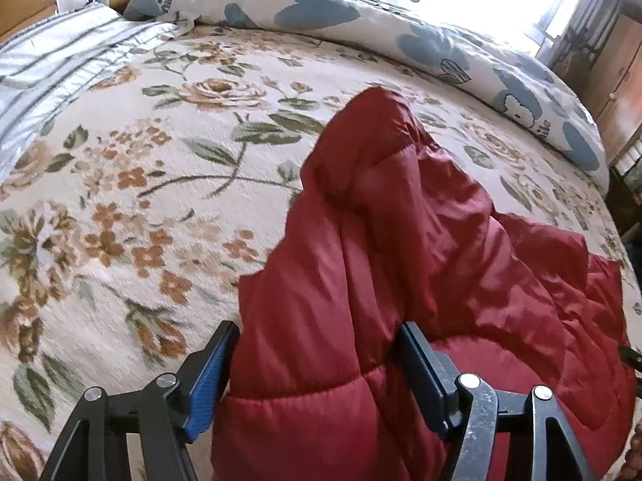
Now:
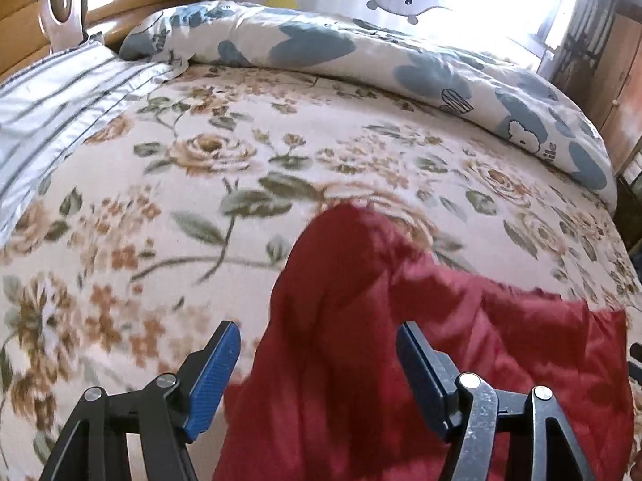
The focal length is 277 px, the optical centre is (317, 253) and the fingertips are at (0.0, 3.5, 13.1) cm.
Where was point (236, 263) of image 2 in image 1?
[248, 180]
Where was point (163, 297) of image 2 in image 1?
[171, 211]
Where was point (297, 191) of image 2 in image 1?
[306, 126]
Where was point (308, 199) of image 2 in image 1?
[316, 133]
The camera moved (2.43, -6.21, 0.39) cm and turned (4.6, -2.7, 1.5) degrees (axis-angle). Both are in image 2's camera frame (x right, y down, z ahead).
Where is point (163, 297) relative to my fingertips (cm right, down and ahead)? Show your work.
Match in image 1: (171, 211)
Lens distortion: too large to triangulate
Depth by eye ≈ 24.3 cm
Right of the camera ≈ -15.3 cm
Down from the camera ≈ 4.4 cm
From the fingertips = (right, down, depth) - fingertips = (-15.3, 4.4, 24.3) - (0.0, 3.5, 13.1) = (-15.3, 0.9, 11.2) cm
Would closing now pinch that exact spot? no
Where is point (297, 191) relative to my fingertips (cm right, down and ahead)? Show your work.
Match in image 1: (306, 126)
Lens distortion: too large to triangulate
Depth by eye ≈ 35.9 cm
Right of the camera ≈ -2.6 cm
Down from the camera ≈ -8.2 cm
From the fingertips = (right, down, depth) - fingertips = (-2.6, -8.2, 35.9) - (0.0, 3.5, 13.1) = (-2.6, -11.7, 22.8) cm
Would closing now pinch that exact spot? no
